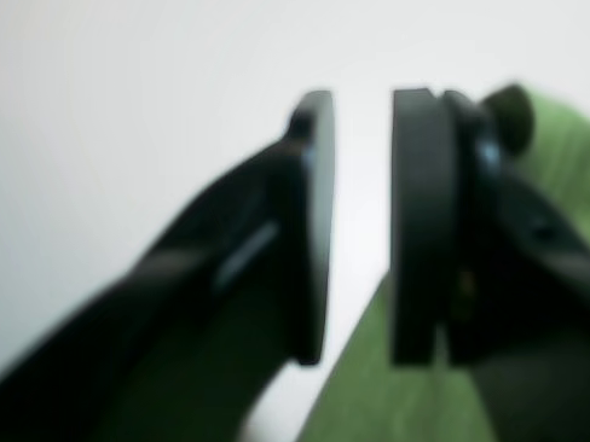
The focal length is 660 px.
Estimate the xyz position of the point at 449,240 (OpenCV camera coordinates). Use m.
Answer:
(0.023, 0.003, 0.098)

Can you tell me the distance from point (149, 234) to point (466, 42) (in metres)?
0.132

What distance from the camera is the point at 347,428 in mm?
177

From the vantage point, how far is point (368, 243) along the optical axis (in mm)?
199

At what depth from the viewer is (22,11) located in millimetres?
228

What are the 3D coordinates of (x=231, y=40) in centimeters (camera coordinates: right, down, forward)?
(-2.1, -6.3, 22.9)

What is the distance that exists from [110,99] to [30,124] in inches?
0.96

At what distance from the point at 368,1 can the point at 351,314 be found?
0.398 ft

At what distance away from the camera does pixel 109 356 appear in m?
0.066

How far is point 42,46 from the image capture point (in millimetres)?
223

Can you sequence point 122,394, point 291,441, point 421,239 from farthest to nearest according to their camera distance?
1. point 291,441
2. point 421,239
3. point 122,394

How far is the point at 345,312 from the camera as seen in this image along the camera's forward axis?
19.0cm

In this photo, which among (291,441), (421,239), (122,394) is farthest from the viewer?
(291,441)

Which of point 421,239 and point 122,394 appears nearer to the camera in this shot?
point 122,394

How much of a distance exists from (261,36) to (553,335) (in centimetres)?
17.9

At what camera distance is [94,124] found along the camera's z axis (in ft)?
0.691

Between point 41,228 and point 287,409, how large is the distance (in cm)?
8.5

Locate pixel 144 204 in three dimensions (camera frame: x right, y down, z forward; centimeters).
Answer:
(-4.3, -0.5, 19.9)

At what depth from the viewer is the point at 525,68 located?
232mm

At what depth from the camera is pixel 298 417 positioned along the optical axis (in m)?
0.178

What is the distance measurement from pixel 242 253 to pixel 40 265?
4.81 inches

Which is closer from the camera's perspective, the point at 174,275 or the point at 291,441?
the point at 174,275
